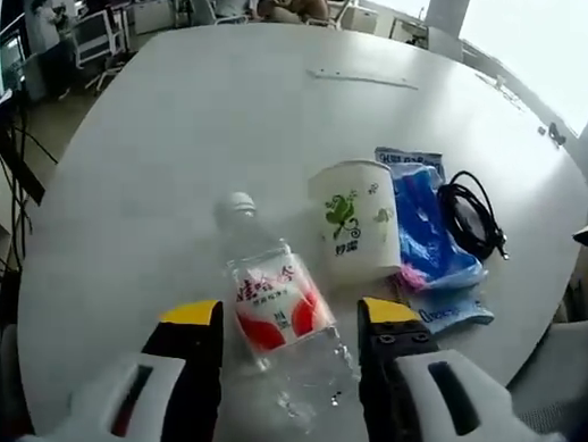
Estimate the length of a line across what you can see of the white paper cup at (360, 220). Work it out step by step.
Actual span: about 5.6 cm
Opposite edges: (319, 227), (395, 215)
Span in pixels = sqrt((395 - 319)^2 + (227 - 215)^2) = 77 px
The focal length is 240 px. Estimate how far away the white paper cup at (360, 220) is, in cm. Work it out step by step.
Distance = focal length * actual span / span in pixels = 240 * 5.6 / 77 = 17.5 cm
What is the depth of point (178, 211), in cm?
20.5
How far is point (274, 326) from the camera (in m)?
0.108
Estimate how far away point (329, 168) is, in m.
0.179
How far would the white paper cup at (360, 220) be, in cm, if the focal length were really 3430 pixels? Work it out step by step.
Distance = focal length * actual span / span in pixels = 3430 * 5.6 / 77 = 249.5 cm
